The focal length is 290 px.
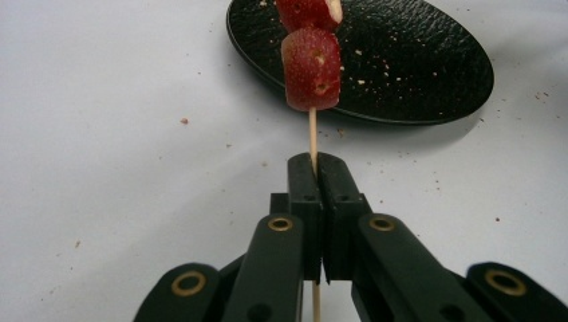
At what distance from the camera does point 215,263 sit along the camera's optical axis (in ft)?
0.415

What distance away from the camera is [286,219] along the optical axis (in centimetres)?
7.4

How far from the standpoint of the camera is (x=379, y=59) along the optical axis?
230 millimetres

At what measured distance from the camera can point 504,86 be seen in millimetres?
249

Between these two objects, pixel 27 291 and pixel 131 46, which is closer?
pixel 27 291

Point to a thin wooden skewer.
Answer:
(311, 137)

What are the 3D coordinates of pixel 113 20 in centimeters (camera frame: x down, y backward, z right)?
(-11.1, -22.9, -13.5)

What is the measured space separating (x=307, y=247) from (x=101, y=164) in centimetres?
12.5

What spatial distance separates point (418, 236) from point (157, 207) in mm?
131

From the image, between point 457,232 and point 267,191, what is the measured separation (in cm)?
10.3

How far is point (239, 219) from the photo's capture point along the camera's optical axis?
0.141 m

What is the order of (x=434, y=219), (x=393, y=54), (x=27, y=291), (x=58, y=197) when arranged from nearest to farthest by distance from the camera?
1. (x=27, y=291)
2. (x=58, y=197)
3. (x=434, y=219)
4. (x=393, y=54)

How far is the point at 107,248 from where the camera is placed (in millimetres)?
124

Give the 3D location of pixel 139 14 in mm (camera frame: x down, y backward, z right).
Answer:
(-122, -241, -119)

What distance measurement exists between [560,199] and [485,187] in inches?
1.90

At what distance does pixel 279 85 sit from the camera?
172mm

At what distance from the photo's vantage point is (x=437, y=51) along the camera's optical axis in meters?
0.243

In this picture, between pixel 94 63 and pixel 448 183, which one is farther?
pixel 94 63
